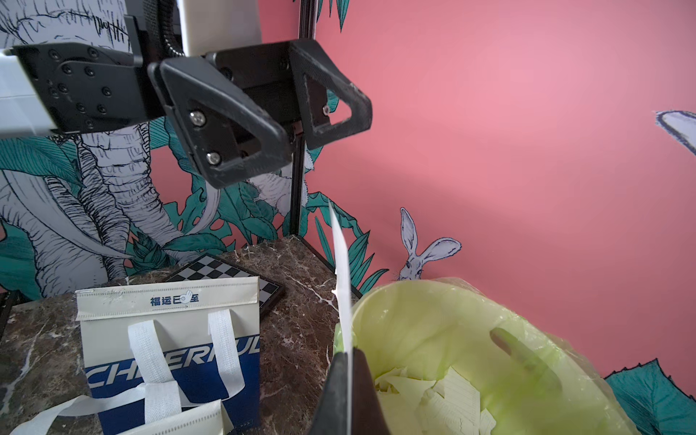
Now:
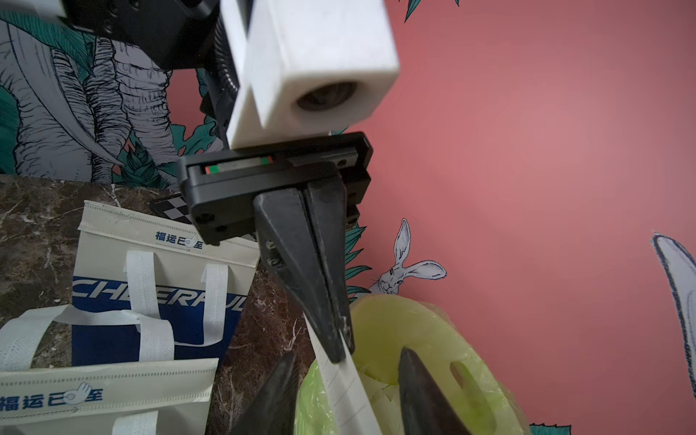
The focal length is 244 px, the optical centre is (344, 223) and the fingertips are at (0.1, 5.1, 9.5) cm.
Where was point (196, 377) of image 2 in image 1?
[202, 427]
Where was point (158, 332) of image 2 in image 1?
[162, 394]
